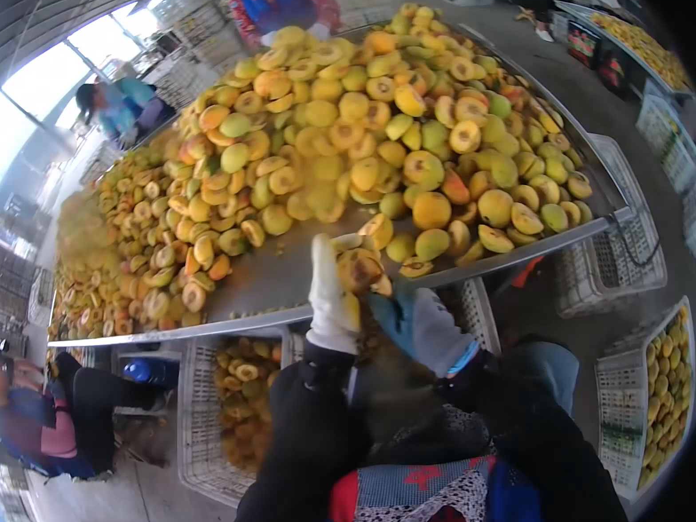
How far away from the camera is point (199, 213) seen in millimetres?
533

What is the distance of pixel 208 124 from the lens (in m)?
0.44

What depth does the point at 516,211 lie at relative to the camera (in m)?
0.37

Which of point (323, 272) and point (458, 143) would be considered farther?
point (458, 143)

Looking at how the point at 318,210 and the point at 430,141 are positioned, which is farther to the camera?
the point at 318,210

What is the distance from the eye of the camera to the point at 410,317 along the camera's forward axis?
1.006 ft

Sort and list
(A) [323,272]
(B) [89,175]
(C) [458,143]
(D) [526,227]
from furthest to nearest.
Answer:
(B) [89,175] > (C) [458,143] > (D) [526,227] > (A) [323,272]

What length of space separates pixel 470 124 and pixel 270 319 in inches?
18.64

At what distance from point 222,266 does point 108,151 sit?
186.9 centimetres

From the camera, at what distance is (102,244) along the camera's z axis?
2.079 feet

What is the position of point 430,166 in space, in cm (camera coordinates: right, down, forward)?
(13.5, -15.0, 40.7)

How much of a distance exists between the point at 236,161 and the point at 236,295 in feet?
0.92

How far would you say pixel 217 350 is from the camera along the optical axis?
778 millimetres

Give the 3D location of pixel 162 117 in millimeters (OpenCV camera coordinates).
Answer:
(-1116, -904, 1213)

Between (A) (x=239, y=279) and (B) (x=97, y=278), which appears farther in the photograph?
(B) (x=97, y=278)

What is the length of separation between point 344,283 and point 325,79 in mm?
370

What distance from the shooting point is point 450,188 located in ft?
1.37

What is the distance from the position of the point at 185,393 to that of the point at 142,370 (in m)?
0.26

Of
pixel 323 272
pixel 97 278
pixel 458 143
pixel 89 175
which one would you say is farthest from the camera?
pixel 89 175

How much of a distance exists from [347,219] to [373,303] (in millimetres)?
256

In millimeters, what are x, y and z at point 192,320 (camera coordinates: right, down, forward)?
(-341, 135, 522)

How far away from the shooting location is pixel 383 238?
1.445 ft

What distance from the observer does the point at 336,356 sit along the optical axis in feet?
1.02
